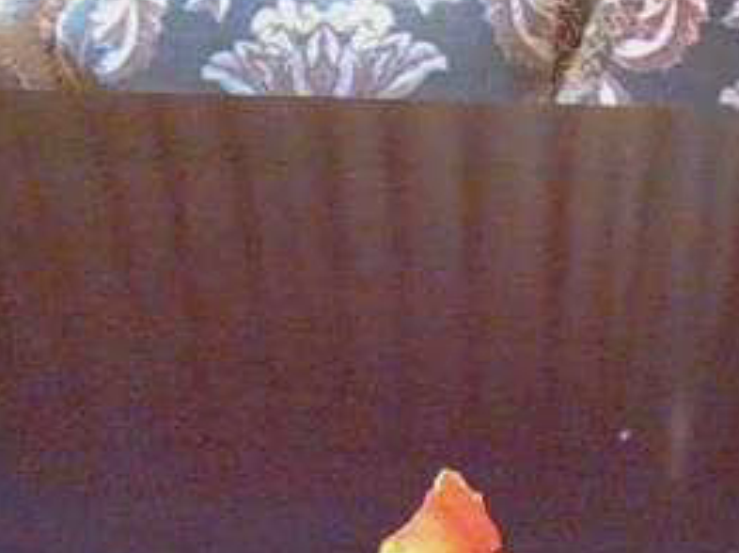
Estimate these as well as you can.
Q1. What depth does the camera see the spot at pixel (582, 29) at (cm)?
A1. approx. 141.1 cm

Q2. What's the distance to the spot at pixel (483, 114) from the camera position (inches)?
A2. approx. 18.3 in

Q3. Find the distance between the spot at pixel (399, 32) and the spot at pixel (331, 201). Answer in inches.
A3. approx. 41.3 in

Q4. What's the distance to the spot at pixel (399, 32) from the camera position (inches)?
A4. approx. 55.7 in

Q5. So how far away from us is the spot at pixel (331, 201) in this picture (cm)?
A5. approx. 40.3 cm

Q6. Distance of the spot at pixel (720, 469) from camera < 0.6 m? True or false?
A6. true

